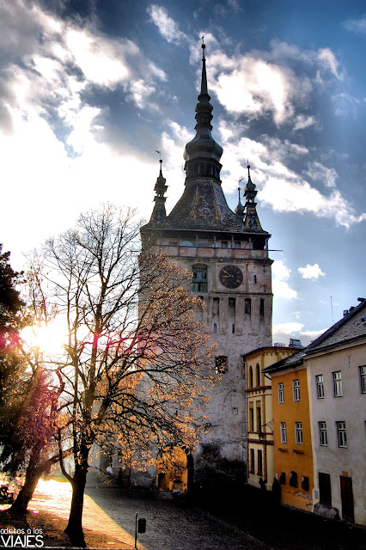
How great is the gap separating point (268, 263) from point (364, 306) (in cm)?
1653

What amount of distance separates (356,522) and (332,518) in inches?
73.1

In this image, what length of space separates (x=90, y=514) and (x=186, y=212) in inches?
1139

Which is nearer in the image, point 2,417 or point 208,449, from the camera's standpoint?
point 2,417

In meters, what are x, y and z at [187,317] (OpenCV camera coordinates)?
(0.20, 1.80, 19.62)

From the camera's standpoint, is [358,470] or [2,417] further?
[358,470]

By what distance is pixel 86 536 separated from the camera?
16141 millimetres

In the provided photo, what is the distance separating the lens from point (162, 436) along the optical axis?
1725 centimetres

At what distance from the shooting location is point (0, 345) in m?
15.2

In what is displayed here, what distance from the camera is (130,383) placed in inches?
782

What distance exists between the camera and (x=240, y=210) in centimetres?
5272

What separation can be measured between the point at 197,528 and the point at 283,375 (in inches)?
430

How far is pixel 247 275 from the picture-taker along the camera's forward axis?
41.2 metres

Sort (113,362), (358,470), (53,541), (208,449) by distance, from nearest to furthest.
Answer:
(53,541)
(113,362)
(358,470)
(208,449)

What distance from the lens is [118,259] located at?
18.0m

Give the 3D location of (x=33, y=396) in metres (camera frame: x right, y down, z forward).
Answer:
(-5.01, 4.06, 15.52)

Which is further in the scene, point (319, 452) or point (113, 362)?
point (319, 452)

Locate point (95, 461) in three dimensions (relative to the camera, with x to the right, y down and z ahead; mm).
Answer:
(-8147, 17459, 43375)

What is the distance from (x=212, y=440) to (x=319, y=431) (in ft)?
48.3

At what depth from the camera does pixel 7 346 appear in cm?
1555

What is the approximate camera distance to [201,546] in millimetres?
17750

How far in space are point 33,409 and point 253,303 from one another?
27.8 m

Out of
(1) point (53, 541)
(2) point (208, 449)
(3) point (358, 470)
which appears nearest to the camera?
(1) point (53, 541)
